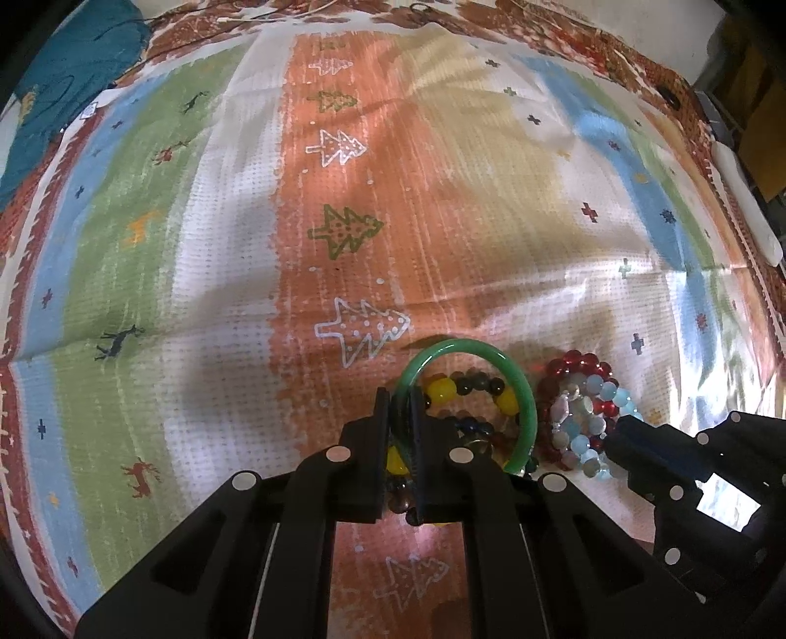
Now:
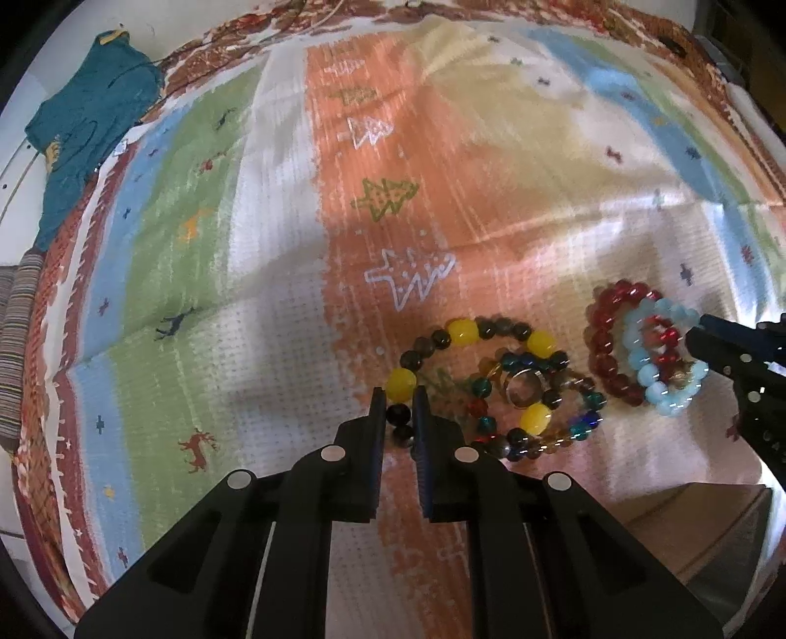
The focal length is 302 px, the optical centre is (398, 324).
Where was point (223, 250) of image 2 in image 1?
[169, 266]
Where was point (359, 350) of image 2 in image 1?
[303, 401]
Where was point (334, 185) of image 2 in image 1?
[293, 207]
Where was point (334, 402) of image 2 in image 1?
[275, 450]
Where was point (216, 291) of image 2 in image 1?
[159, 313]
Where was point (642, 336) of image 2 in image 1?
[583, 405]
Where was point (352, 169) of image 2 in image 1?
[315, 192]
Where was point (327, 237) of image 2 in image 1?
[279, 270]
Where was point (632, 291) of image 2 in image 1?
[581, 363]
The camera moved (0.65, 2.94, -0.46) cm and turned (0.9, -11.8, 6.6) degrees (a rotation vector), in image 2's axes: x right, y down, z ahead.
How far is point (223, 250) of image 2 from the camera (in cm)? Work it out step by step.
Match in image 1: (169, 266)
Lens distortion: too large to triangulate
Estimated depth ≈ 16.7 cm
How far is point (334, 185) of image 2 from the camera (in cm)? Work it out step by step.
Match in image 1: (293, 207)
Lens distortion: too large to triangulate
Estimated depth ≈ 17.8 cm
